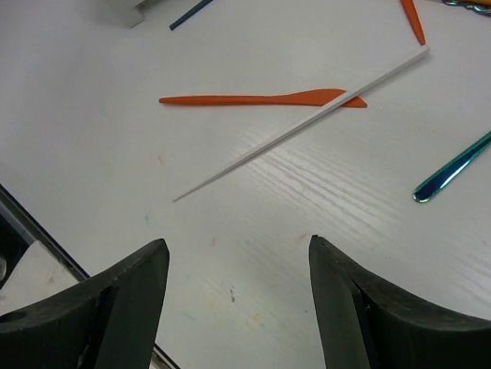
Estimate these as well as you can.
Horizontal alignment with the white stick seen at <305, 124> requires moving which way, left or right? Tell me briefly.
Going by the photo, right.

22 cm forward along the gripper axis — would that still leave it short of the white stick seen at <305, 124>? True or false?
False.

